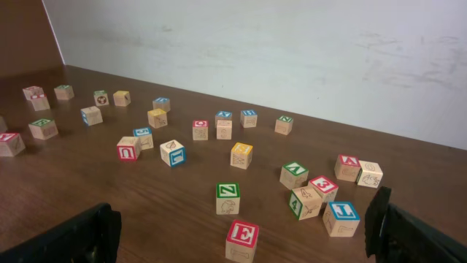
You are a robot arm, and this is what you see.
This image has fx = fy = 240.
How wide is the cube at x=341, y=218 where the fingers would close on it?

4.4 cm

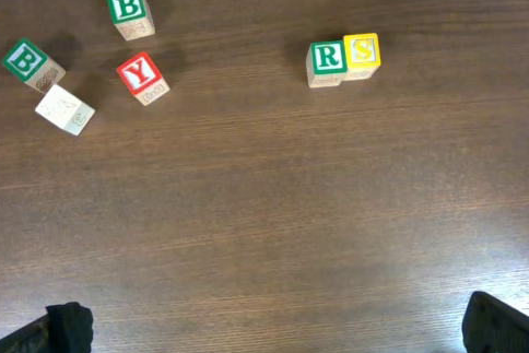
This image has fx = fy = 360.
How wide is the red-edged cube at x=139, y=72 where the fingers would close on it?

2.8 cm

